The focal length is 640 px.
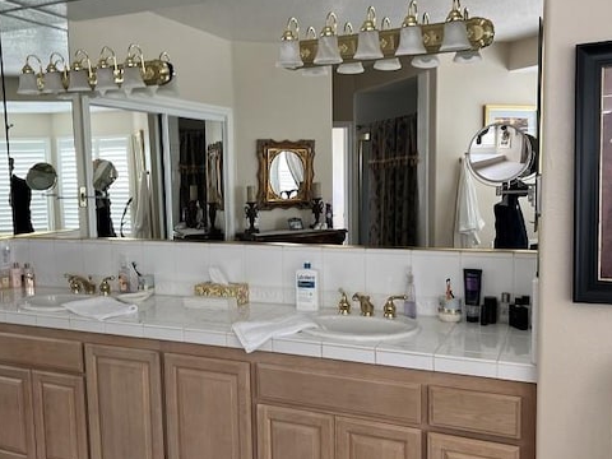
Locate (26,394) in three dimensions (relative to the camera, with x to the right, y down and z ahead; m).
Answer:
(-1.27, 0.75, 2.83)

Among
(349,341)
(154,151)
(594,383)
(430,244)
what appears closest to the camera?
(594,383)

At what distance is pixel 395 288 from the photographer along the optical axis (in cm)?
267

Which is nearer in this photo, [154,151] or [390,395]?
[390,395]

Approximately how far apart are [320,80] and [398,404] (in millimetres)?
1401

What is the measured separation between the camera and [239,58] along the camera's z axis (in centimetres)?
290

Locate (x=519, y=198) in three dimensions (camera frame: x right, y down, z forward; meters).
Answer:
(0.81, -0.12, 2.45)

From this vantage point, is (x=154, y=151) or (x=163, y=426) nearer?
(x=163, y=426)

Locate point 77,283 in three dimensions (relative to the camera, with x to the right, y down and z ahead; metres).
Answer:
(-1.20, 0.29, 3.30)

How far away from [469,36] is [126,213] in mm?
1835

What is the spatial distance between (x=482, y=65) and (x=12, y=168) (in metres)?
2.52

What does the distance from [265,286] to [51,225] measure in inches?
53.9

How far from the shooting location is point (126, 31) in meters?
3.14

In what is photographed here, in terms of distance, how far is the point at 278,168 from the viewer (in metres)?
2.86

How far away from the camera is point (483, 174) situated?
2504mm

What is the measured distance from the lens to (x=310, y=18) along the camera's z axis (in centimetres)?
276

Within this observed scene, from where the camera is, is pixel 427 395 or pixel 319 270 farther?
pixel 319 270

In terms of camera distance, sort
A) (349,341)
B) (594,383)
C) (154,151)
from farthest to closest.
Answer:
(154,151) > (349,341) > (594,383)

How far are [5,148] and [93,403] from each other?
161 cm

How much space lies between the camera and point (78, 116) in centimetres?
333

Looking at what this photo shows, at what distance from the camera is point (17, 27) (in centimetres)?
341

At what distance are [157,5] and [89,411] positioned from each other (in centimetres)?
189

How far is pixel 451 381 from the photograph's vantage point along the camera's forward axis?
2033mm
